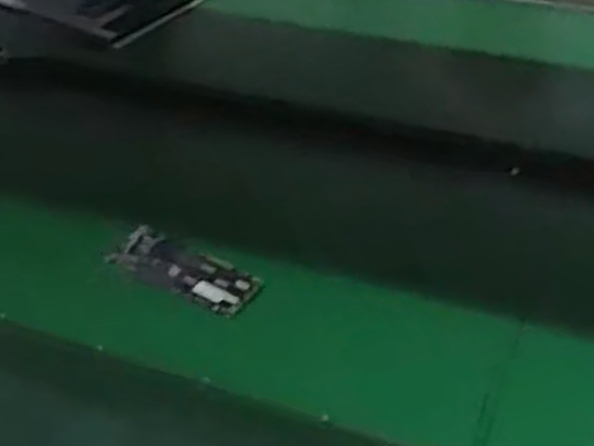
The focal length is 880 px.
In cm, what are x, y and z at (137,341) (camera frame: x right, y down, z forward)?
(-10.7, 7.9, 59.1)

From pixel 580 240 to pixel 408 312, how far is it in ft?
0.660

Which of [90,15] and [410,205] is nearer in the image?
[410,205]

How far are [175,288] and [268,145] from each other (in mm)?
224

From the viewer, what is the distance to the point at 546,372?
1.806 feet

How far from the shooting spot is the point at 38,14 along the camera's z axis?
1021 mm

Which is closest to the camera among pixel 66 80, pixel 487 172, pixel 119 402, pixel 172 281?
pixel 119 402

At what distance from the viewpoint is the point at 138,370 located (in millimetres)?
574

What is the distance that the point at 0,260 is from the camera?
68.5 centimetres

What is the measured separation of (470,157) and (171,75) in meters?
0.341

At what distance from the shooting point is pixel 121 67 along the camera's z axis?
93.9 cm

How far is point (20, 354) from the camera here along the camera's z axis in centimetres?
59.2

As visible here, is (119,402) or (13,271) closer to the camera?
(119,402)

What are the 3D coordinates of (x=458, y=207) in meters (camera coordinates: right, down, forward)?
(0.138, -0.013, 0.751)

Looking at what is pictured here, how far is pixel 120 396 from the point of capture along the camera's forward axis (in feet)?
1.838

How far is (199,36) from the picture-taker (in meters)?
0.964

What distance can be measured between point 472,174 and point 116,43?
0.433 m

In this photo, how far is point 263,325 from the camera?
60.7 centimetres

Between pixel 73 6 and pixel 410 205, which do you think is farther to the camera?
pixel 73 6

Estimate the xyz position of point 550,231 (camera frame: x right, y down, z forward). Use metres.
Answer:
(0.211, 0.007, 0.727)

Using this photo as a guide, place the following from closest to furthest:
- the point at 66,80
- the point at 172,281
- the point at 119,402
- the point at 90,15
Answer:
1. the point at 119,402
2. the point at 172,281
3. the point at 66,80
4. the point at 90,15

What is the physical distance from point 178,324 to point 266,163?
0.240 metres

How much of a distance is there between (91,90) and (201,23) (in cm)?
16.4
